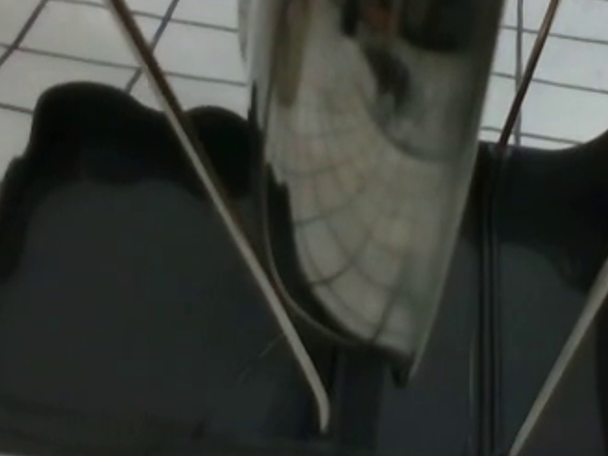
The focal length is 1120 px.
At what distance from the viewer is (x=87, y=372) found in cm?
32.8

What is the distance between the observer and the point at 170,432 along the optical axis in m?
0.299

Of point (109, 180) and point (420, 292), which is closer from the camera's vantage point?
point (420, 292)

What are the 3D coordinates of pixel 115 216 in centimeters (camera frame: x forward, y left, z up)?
(37.9, 6.2, 0.4)

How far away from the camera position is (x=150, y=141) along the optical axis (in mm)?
408

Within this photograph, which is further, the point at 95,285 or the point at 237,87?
the point at 237,87

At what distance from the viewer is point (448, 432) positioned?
0.322 meters

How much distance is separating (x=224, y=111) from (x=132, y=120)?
33 mm

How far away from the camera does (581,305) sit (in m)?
0.369

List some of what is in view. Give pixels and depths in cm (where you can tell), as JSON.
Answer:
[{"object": "rack", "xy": [607, 445], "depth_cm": 32.2}, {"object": "pot lid", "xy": [385, 76]}]

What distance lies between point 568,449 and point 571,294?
68 millimetres

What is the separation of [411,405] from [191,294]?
0.258 feet

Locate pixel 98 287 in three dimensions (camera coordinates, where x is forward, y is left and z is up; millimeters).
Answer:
(354, 64, -19)

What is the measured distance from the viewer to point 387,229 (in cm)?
19.8

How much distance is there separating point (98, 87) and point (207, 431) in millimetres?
149

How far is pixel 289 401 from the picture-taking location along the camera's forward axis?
326 mm

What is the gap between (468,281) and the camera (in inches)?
14.63

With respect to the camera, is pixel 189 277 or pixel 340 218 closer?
pixel 340 218
